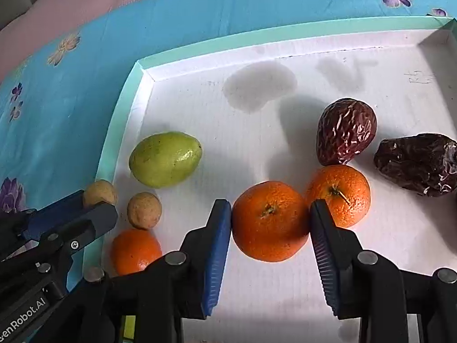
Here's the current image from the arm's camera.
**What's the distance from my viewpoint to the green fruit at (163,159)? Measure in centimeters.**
16 cm.

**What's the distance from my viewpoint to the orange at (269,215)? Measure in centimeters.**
11 cm.

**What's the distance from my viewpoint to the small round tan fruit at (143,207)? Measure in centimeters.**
16 cm.

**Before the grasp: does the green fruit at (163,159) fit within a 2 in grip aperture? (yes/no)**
yes

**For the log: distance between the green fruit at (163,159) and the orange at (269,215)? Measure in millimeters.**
Best guess: 85 mm.

